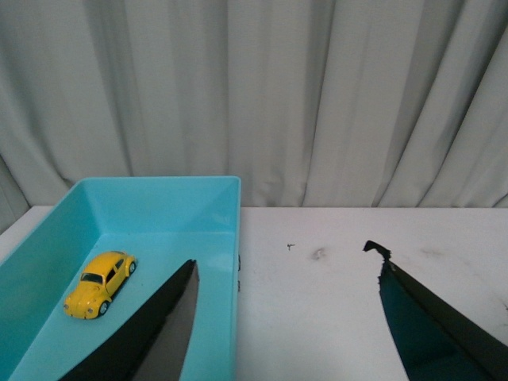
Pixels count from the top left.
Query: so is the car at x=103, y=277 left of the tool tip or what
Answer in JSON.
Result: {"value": true}
